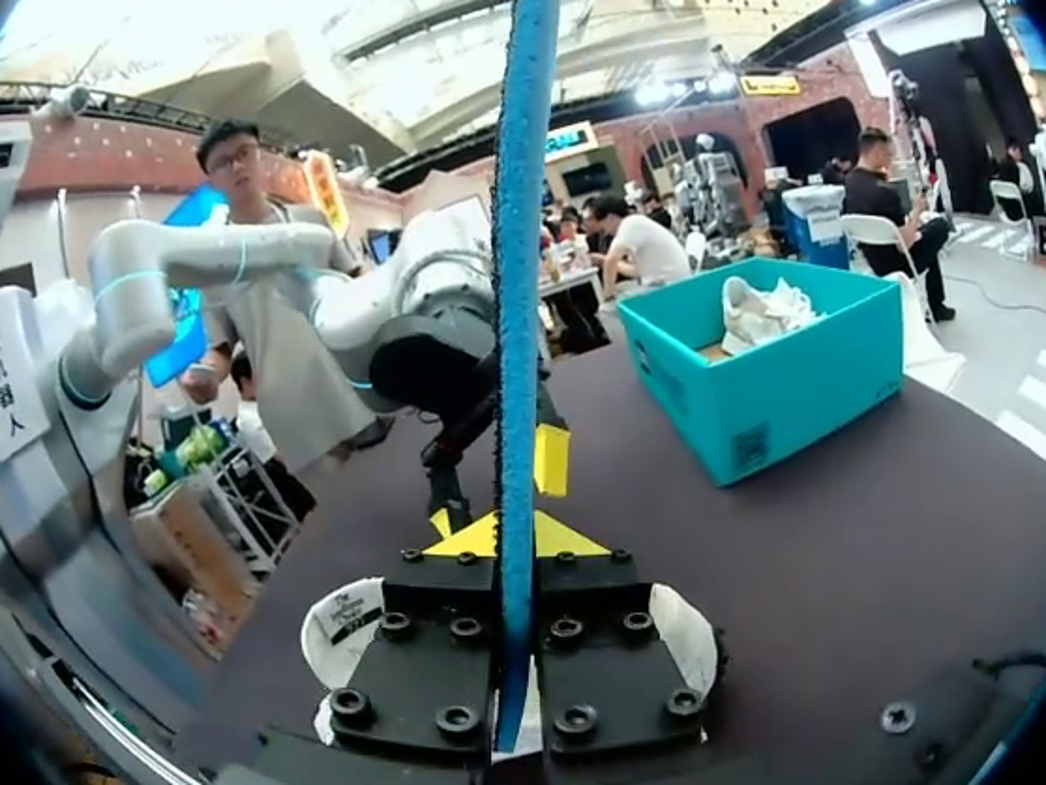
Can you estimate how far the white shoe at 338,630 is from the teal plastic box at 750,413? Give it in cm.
36.9 cm
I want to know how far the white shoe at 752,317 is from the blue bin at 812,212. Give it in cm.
263.8 cm
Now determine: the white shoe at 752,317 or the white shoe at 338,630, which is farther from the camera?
The white shoe at 752,317
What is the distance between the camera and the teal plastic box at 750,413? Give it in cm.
32.8 cm
